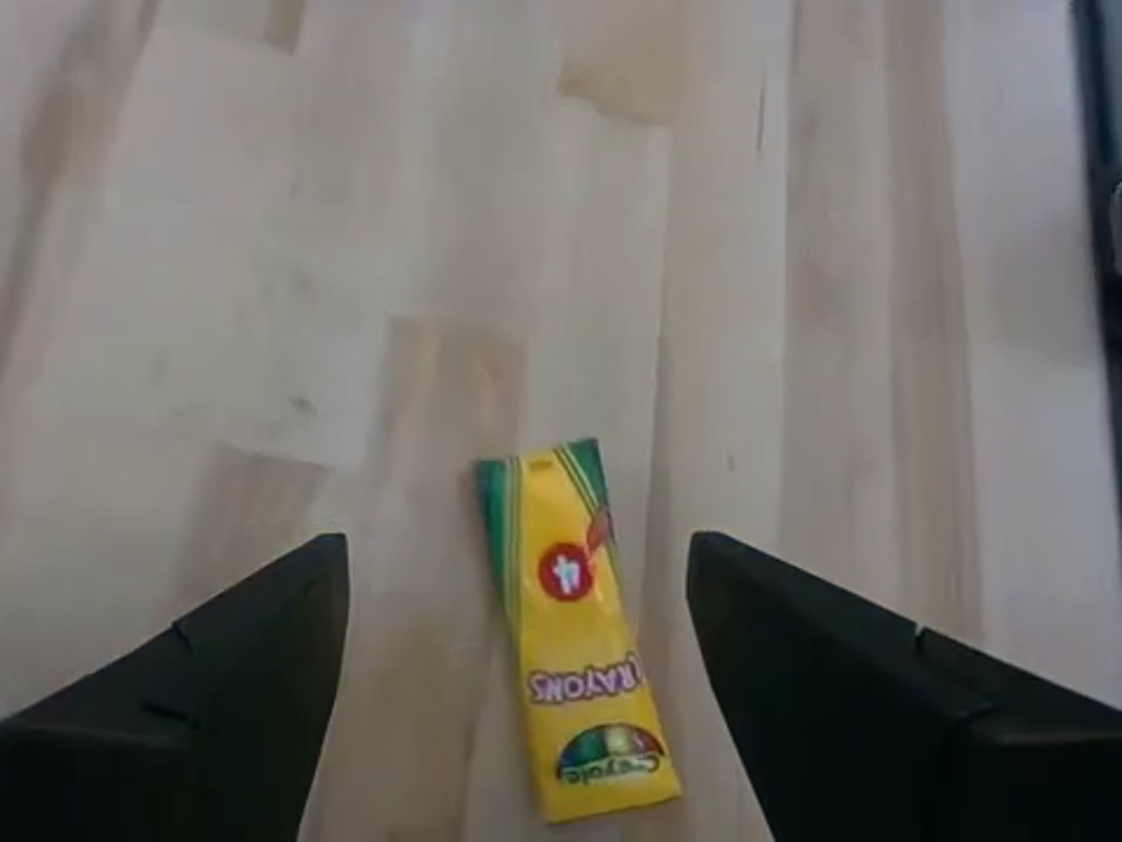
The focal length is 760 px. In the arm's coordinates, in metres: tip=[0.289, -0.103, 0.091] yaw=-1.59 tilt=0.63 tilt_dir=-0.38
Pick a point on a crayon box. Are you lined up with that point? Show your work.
Crayon box: pixel (578, 632)
Where the gripper would land if lowered vertically: (399, 583)
Error right in the picture ≈ 0.042 m
Error up in the picture ≈ -0.013 m
Picture right, in the arm's axes = (cos(yaw), sin(yaw)) = (cos(-1.59), sin(-1.59)) = (-0.019, -1.000)
Picture up, in the arm's axes = (-sin(yaw), cos(yaw)) = (1.000, -0.019)
Move = error right * picture right + error up * picture up = 0.042 * (-0.019, -1.000) + (-0.013) * (1.000, -0.019) = (-0.014, -0.042) m
Goal = tip + move = (0.289, -0.103) + (-0.014, -0.042) = (0.275, -0.145) m
Distance to move = sqrt((-0.014)^2 + (-0.042)^2) = 0.044 m
Lined up (within 0.02 m)? 0.044 >= 0.02, so no
